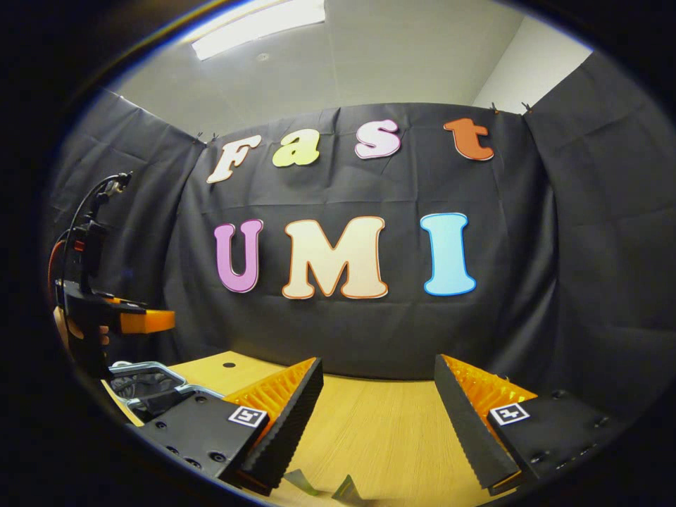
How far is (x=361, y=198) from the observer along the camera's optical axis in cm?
74.7

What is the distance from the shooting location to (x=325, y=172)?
815 millimetres

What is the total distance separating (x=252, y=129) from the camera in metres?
1.033

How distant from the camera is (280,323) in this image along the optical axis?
72.2 centimetres

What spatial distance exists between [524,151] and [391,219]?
2.394ft

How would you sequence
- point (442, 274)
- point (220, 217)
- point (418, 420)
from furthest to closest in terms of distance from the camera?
point (220, 217) > point (442, 274) > point (418, 420)

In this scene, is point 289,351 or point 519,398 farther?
point 289,351

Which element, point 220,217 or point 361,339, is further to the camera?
point 220,217

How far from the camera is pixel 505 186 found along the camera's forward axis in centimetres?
62.9

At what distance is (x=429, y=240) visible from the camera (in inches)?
26.35

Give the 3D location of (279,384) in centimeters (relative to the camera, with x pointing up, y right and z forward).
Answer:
(-8.5, -3.9, 10.8)

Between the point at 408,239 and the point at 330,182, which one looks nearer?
the point at 408,239

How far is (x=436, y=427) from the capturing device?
0.343 m

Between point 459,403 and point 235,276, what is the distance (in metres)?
0.820

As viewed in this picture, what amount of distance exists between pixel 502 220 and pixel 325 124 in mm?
881

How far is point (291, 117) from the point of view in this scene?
0.983 metres

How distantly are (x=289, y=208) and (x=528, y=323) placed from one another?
99.4 cm

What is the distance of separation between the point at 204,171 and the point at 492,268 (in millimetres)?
1425

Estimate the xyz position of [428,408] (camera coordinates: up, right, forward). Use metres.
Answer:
(-0.478, 0.219, 0.432)

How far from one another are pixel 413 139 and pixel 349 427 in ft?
3.612

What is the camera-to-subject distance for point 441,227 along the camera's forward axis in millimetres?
666

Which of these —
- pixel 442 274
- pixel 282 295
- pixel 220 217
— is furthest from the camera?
pixel 220 217

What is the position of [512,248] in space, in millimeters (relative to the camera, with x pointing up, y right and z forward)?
(23, 580, 587)
